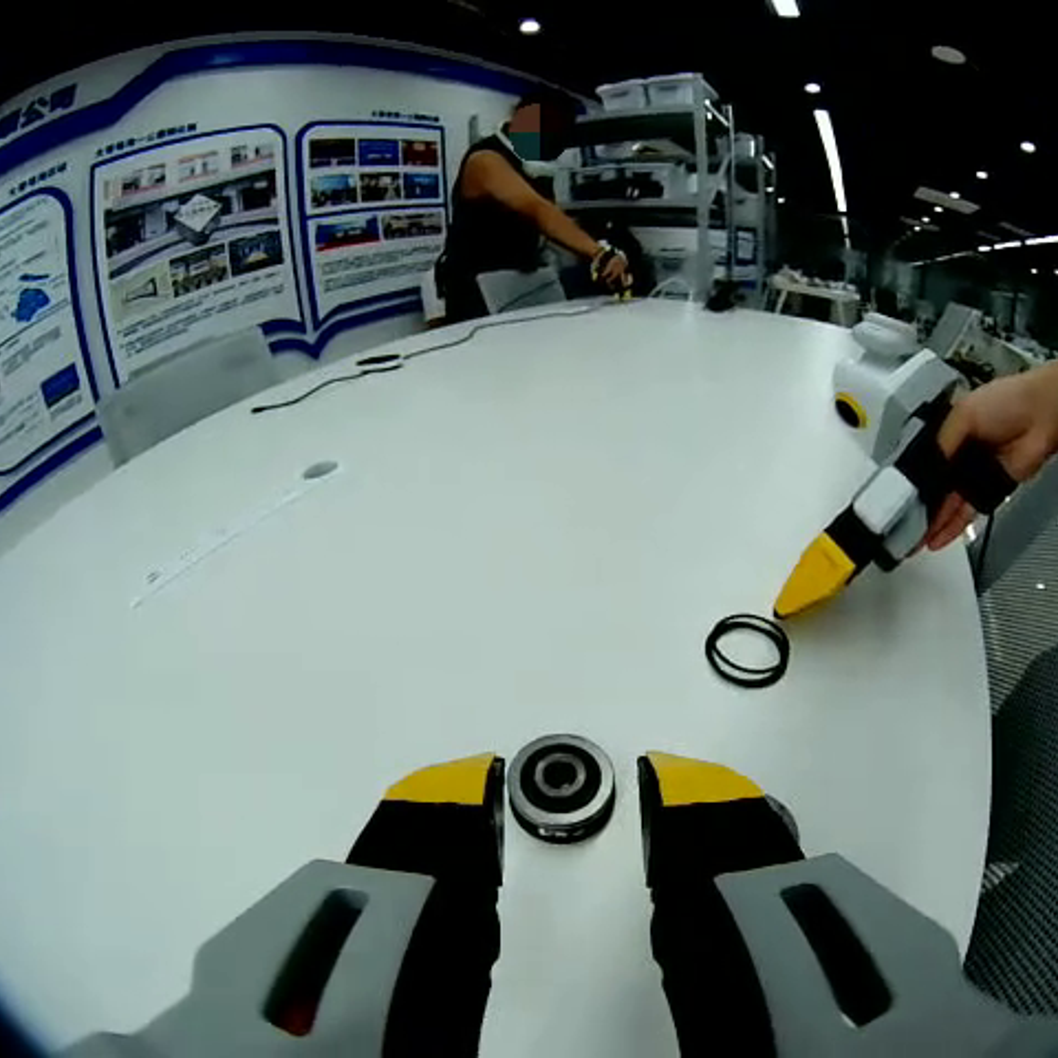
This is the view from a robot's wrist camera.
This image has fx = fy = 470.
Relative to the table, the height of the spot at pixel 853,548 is 5.7 centimeters.
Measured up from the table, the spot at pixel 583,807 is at 1.8 centimeters.
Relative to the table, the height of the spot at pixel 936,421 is 12.1 centimeters.
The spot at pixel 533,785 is 1.9 centimeters above the table.
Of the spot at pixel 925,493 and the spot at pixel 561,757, the spot at pixel 925,493 is higher.
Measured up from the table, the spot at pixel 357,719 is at 0.0 centimeters.
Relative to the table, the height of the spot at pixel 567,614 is 0.0 centimeters.
